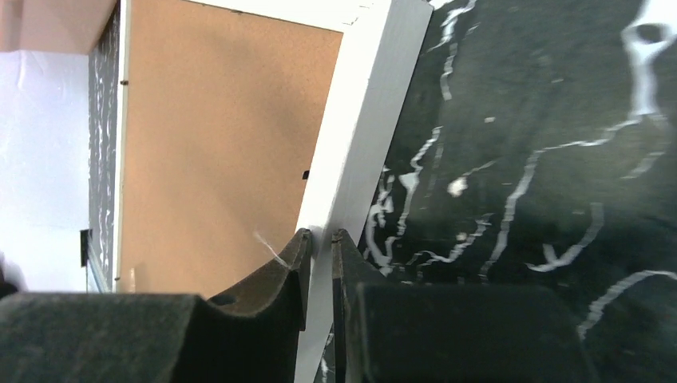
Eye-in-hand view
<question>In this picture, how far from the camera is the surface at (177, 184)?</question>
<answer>29.9 cm.</answer>
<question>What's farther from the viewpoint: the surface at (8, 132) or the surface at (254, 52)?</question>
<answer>The surface at (8, 132).</answer>
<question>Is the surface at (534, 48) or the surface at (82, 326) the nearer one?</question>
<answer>The surface at (82, 326).</answer>
